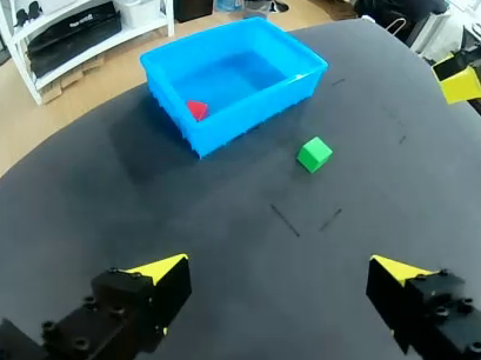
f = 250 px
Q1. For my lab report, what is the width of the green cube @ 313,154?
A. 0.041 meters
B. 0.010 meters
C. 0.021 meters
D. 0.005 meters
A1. A

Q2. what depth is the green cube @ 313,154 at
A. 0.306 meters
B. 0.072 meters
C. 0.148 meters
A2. A

